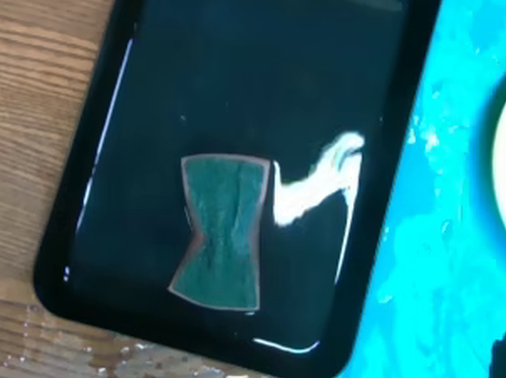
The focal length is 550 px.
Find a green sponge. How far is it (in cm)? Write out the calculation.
Location: (227, 233)
Edge pixels: (213, 309), (226, 154)
Apparent size = sqrt((226 - 213)^2 + (309 - 154)^2) = 156 px
Physical size: about 9.1 cm
Depth = focal length * physical size / apparent size = 550 * 9.1 / 156 = 32.1 cm
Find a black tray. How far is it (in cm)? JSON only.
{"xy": [245, 57], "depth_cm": 35.3}
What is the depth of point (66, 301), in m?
0.329
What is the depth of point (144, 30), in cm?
35.2
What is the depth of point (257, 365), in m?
0.327
